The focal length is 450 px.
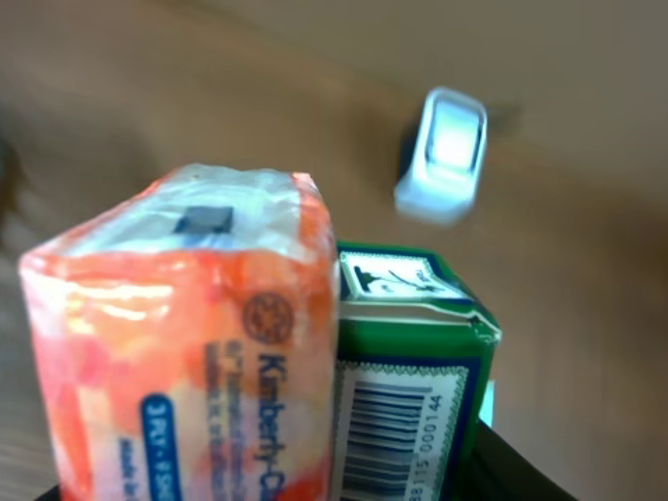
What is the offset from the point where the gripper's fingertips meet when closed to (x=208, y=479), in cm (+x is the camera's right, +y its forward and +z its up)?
(-1.1, -3.7, 0.4)

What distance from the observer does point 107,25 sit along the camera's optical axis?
51.9 cm

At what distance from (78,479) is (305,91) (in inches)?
23.24

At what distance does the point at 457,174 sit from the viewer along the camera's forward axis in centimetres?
55.3

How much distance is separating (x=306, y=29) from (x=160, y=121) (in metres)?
0.218

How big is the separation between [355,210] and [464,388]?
50.3 cm

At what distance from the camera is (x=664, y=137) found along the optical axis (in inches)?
25.19

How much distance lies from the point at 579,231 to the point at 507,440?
0.348 meters

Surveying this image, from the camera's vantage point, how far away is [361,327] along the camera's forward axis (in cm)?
6.3

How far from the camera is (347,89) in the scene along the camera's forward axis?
0.622 meters

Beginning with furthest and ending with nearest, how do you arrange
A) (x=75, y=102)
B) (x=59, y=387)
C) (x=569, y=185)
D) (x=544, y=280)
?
(x=569, y=185) → (x=544, y=280) → (x=75, y=102) → (x=59, y=387)

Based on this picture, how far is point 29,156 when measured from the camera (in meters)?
0.438

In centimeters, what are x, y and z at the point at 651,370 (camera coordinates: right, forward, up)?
(45.9, 66.9, -17.4)

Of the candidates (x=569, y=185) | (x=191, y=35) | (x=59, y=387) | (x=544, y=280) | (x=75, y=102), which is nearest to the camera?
(x=59, y=387)

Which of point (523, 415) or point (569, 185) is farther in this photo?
point (569, 185)

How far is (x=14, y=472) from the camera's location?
35.3 cm

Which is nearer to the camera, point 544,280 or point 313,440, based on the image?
point 313,440

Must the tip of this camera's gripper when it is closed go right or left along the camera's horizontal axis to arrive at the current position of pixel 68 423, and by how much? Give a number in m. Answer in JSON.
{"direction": "left", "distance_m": 0.028}

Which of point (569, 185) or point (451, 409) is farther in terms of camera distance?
point (569, 185)

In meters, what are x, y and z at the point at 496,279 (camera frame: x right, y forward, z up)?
(0.215, 0.613, -0.038)

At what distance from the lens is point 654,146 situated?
2.163 feet

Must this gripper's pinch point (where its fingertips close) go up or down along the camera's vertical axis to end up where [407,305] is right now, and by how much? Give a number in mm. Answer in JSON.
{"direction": "up", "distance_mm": 26}

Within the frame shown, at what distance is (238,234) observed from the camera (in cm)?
6.1

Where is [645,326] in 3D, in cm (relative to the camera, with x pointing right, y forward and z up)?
(46.5, 69.3, -11.4)

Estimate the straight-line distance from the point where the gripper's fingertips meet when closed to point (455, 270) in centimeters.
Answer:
52.3

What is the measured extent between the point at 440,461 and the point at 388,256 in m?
0.036

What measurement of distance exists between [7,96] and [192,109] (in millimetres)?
188
